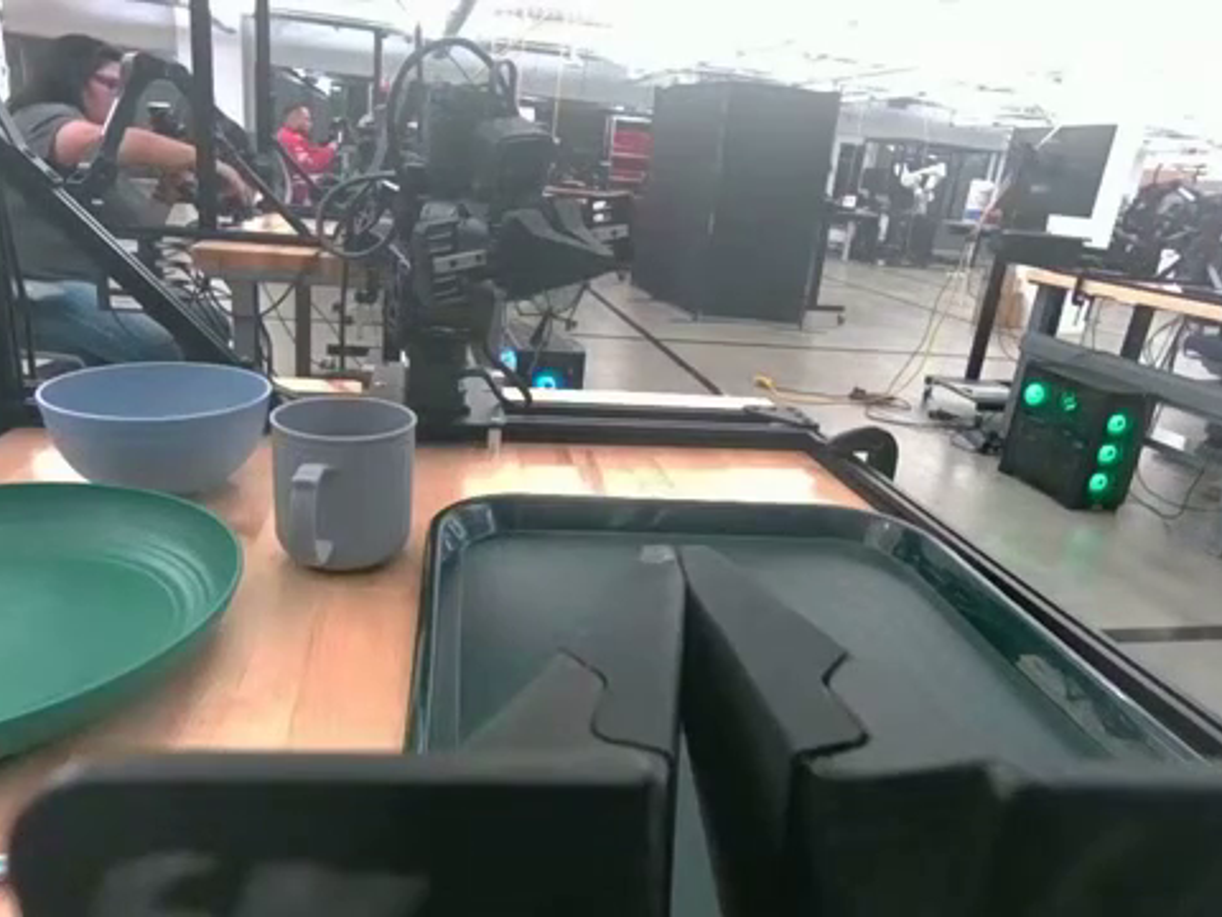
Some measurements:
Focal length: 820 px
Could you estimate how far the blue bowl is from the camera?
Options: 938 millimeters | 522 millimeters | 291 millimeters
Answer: 522 millimeters
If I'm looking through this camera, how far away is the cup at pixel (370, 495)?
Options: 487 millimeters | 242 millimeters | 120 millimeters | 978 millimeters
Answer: 487 millimeters
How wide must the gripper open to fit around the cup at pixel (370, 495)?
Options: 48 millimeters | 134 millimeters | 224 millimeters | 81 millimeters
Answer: 81 millimeters
